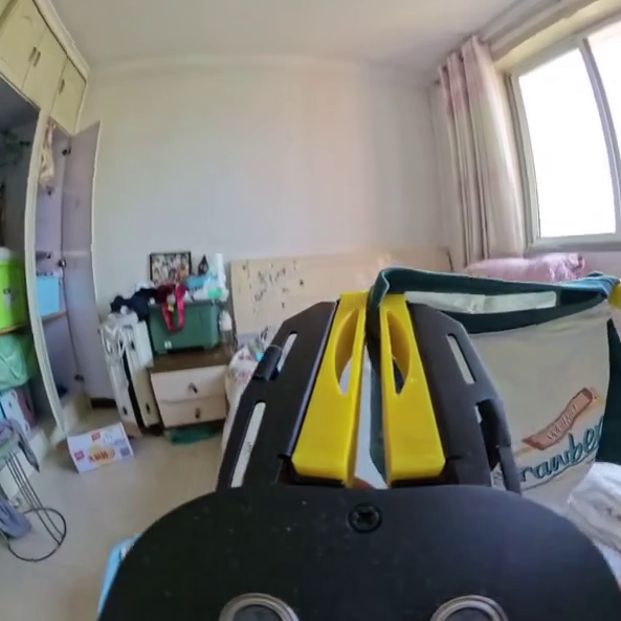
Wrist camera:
Operator: Point x=120, y=216 — depth?
Robot: about 2.06 m
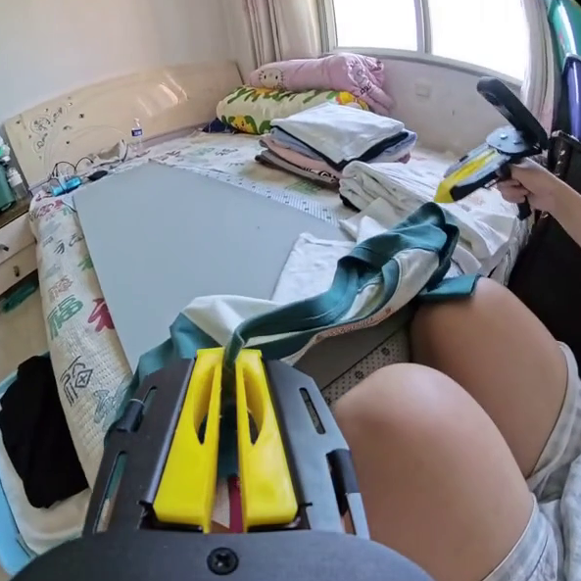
Operator: Point x=314, y=113 — depth?
Robot: about 0.88 m
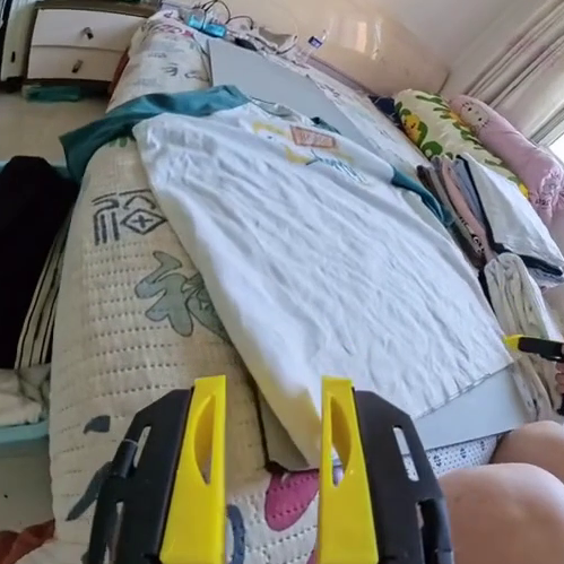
Operator: Point x=75, y=335 — depth?
Robot: about 0.19 m
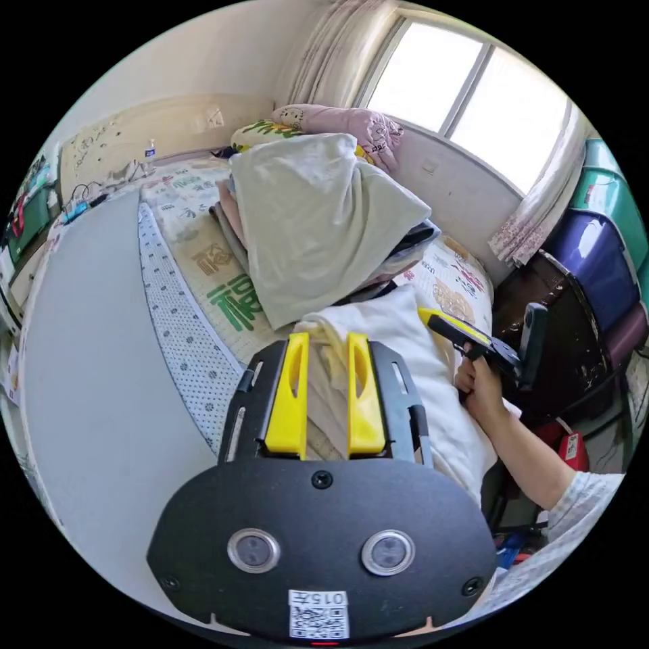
Operator: Point x=199, y=354 — depth?
Robot: about 0.21 m
